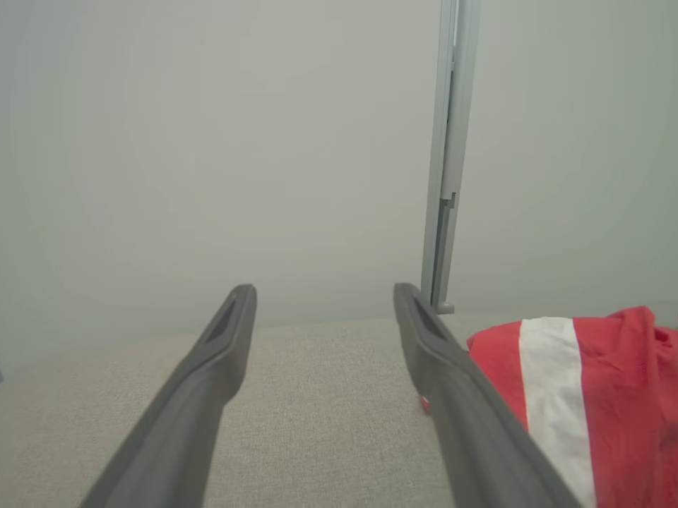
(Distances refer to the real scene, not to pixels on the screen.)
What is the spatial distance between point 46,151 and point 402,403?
705 millimetres

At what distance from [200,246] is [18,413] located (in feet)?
1.338

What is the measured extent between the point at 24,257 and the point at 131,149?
29.9 cm

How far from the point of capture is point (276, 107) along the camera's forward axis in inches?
25.01

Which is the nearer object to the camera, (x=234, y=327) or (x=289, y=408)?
(x=234, y=327)

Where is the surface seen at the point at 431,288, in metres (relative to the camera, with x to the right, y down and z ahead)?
(0.213, 0.080, 0.807)

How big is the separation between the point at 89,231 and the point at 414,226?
2.105 feet

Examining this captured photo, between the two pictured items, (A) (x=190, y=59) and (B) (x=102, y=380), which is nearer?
(B) (x=102, y=380)

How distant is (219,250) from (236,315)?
0.637 m

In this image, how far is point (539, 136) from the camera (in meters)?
0.734

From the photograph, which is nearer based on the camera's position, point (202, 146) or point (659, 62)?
point (202, 146)

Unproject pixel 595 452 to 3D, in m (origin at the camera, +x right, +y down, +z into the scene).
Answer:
(0.155, 0.120, 0.201)

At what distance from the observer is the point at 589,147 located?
756mm

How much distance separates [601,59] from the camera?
2.299 ft

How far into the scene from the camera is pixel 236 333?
0.082 meters

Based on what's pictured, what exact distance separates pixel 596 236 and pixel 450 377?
3.159ft

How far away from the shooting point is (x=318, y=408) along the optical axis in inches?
12.13

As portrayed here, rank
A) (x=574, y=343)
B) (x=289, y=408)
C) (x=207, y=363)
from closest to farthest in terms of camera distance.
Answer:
(x=207, y=363) < (x=574, y=343) < (x=289, y=408)

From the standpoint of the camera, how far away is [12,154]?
0.573 meters

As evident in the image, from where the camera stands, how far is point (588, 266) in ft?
2.796

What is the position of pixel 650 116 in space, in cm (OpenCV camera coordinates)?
(67.7, -30.0, 75.3)

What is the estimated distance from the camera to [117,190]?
62.4 cm

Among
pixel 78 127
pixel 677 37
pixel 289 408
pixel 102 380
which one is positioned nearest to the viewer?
pixel 289 408
